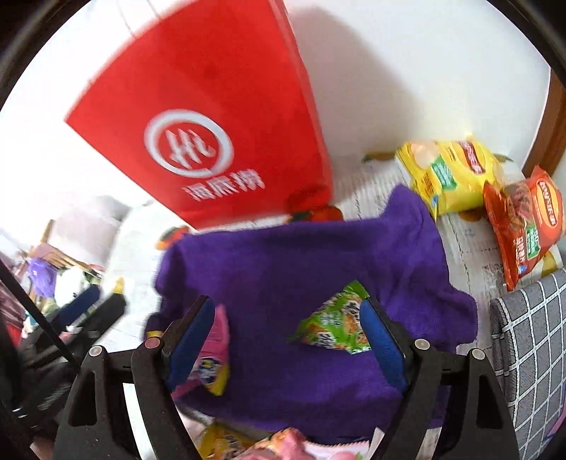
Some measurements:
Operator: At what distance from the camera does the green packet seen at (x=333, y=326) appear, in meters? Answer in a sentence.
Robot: The depth of the green packet seen at (x=333, y=326) is 0.158 meters.
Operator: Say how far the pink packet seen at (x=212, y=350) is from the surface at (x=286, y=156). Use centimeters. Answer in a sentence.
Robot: The 3D distance between the pink packet seen at (x=212, y=350) and the surface at (x=286, y=156) comes to 20.3 centimeters.
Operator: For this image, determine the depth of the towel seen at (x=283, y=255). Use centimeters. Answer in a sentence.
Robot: Relative to the camera, the towel seen at (x=283, y=255) sits at a depth of 25.0 centimeters.
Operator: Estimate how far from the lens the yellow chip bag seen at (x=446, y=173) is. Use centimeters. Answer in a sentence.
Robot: The range from the camera to the yellow chip bag seen at (x=446, y=173) is 19.5 centimeters.
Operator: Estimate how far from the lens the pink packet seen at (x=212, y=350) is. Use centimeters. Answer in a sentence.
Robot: Measured from the camera, the pink packet seen at (x=212, y=350) is 18.9 centimeters away.
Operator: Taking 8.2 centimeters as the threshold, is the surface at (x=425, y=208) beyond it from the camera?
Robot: yes
